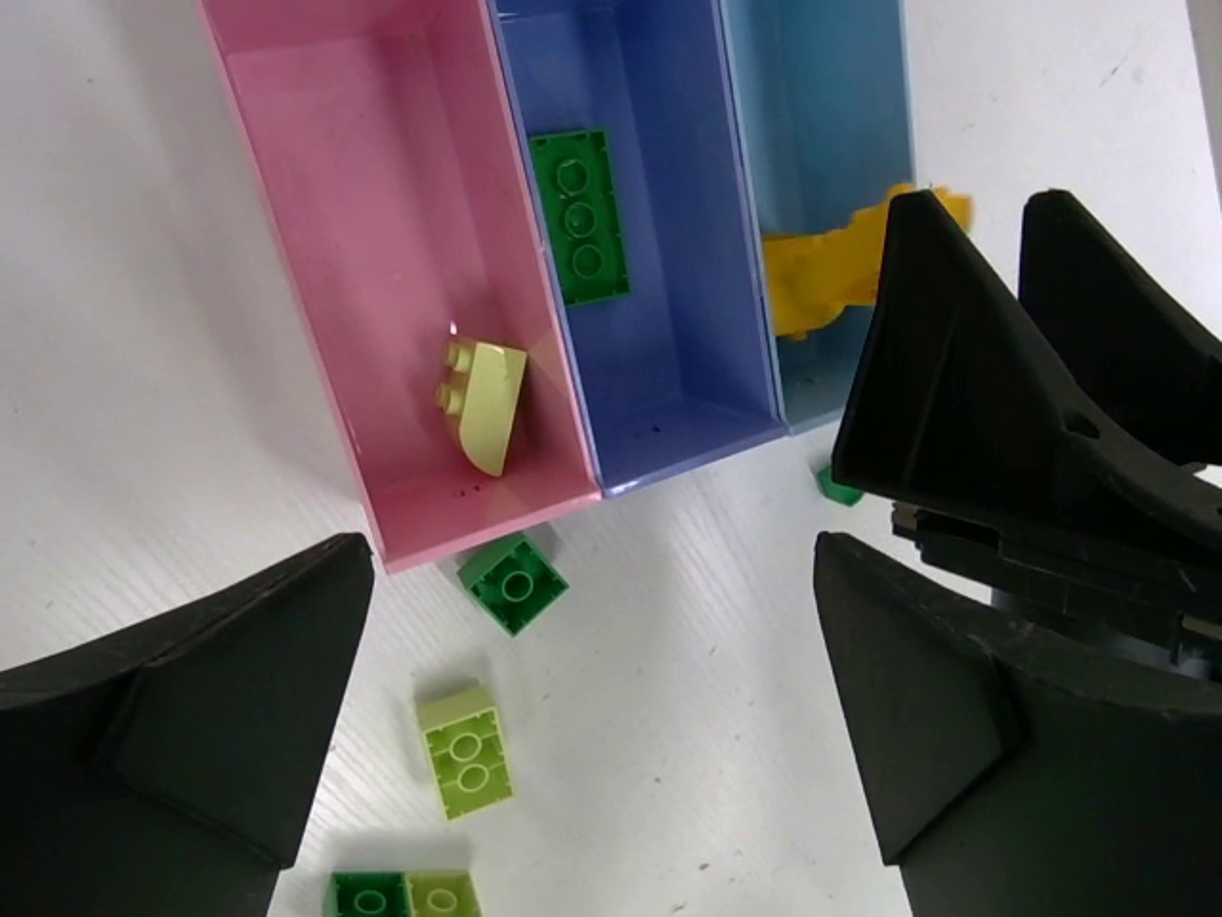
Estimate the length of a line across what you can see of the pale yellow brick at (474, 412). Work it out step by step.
Actual span ≈ 4.2 cm
Edges: (466, 457), (489, 343)
Span in the image = sqrt((489 - 466)^2 + (457 - 343)^2) = 116 px
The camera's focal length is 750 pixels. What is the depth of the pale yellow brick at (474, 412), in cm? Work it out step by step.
Distance from the camera = focal length * actual span / span in the image = 750 * 4.2 / 116 = 27.2 cm
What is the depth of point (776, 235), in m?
0.33
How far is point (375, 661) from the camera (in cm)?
31.1
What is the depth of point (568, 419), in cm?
25.0
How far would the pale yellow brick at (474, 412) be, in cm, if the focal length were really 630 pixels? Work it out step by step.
Distance from the camera = focal length * actual span / span in the image = 630 * 4.2 / 116 = 22.8 cm
